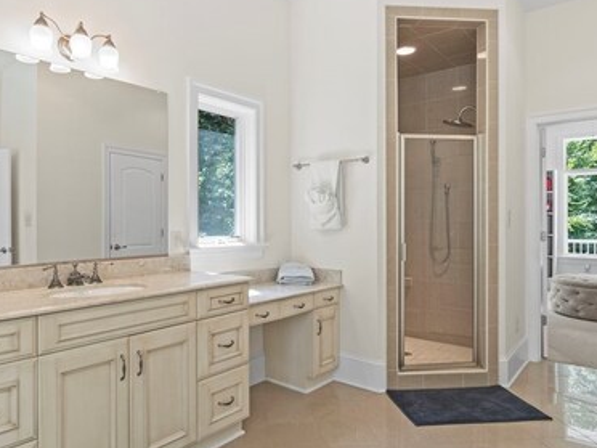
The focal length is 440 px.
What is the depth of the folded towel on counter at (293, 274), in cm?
338.0
